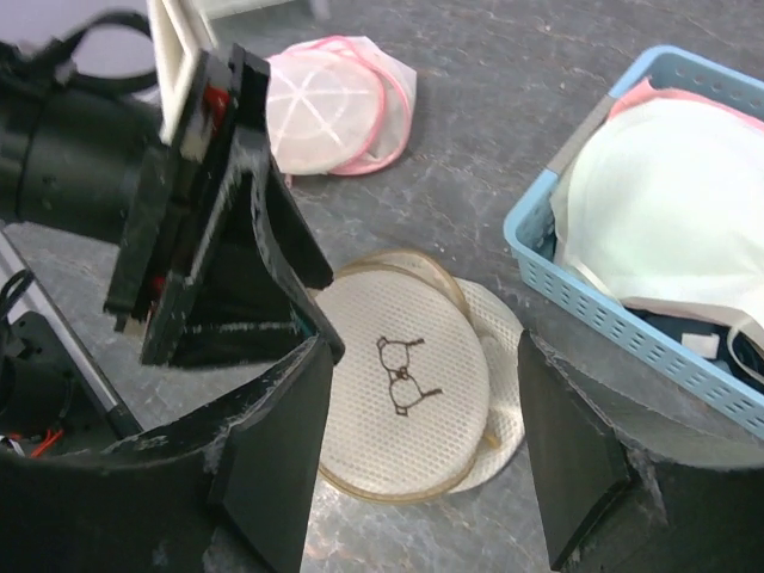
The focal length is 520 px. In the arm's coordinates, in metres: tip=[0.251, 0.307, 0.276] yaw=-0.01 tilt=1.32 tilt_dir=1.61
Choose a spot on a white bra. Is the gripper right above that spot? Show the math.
White bra: pixel (718, 235)
Going straight down, the gripper lands at: (486, 453)
Error right in the image ≈ 0.160 m
Error up in the image ≈ 0.123 m
Image right, in the arm's axes = (cos(yaw), sin(yaw)) = (cos(-0.01), sin(-0.01)) = (1.000, -0.010)
Image up, in the arm's axes = (-sin(yaw), cos(yaw)) = (0.010, 1.000)
Move = error right × image right + error up × image up = 0.160 × (1.000, -0.010) + 0.123 × (0.010, 1.000) = (0.161, 0.121) m
Goal = tip + move = (0.251, 0.307) + (0.161, 0.121) = (0.412, 0.428) m
Length of the move = √(0.161² + 0.121²) = 0.201 m
Lined up (within 0.02 m)? 0.201 ≥ 0.02, so no
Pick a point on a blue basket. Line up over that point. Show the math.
Blue basket: pixel (676, 68)
Going straight down, the gripper lands at: (486, 453)
Error right in the image ≈ 0.165 m
Error up in the image ≈ 0.277 m
Image right, in the arm's axes = (cos(yaw), sin(yaw)) = (cos(-0.01), sin(-0.01)) = (1.000, -0.010)
Image up, in the arm's axes = (-sin(yaw), cos(yaw)) = (0.010, 1.000)
Move = error right × image right + error up × image up = 0.165 × (1.000, -0.010) + 0.277 × (0.010, 1.000) = (0.168, 0.275) m
Goal = tip + move = (0.251, 0.307) + (0.168, 0.275) = (0.419, 0.582) m
Length of the move = √(0.168² + 0.275²) = 0.322 m
Already lined up (within 0.02 m)? 0.322 ≥ 0.02, so no
